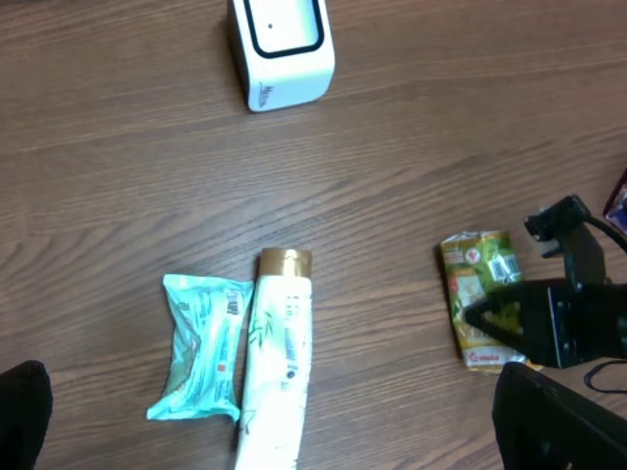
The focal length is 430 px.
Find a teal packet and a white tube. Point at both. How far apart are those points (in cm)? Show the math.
Teal packet: at (207, 299), depth ≈ 38.1 cm
White tube: at (282, 320), depth ≈ 36.9 cm
Gap across the image ≈ 6.9 cm
Depth gap = 38.1 - 36.9 = 1.2 cm
Straight-line distance = √(gap across the image² + depth gap²) = √(6.9² + 1.2²) = 7.0 cm
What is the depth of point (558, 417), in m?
0.071
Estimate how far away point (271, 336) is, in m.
0.369
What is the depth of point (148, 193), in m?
0.422
